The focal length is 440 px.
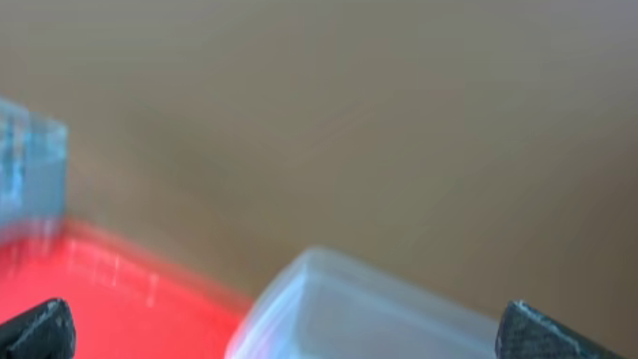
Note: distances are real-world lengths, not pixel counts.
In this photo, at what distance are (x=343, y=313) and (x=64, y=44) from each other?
59.7 cm

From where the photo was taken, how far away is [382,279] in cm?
64.4

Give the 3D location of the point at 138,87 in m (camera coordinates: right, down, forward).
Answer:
(-0.277, -0.141, 0.650)

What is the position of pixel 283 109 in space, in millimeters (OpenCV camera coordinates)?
(-50, -98, 612)

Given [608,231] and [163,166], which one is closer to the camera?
[608,231]

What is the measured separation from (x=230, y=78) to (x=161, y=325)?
349mm

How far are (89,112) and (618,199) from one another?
2.463ft

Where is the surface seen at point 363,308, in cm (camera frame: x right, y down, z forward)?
(3.8, 11.2, 39.6)

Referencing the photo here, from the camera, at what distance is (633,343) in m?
0.596

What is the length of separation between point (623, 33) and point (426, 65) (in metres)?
0.213

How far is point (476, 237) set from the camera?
1.975ft

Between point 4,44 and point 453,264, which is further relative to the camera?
point 4,44

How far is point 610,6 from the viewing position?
1.657ft

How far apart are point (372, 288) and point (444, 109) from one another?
0.279 metres

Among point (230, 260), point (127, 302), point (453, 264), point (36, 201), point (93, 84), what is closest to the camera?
point (127, 302)

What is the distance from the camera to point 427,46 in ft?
1.815

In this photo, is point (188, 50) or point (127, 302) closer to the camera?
point (127, 302)

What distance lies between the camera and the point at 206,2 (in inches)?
23.48

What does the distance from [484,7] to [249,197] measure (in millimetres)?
400

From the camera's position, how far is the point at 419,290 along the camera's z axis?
2.091ft

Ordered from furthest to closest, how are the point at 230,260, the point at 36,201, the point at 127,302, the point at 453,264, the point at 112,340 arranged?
the point at 453,264
the point at 230,260
the point at 36,201
the point at 127,302
the point at 112,340

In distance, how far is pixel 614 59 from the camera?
51.9 centimetres

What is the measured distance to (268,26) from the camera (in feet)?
1.926
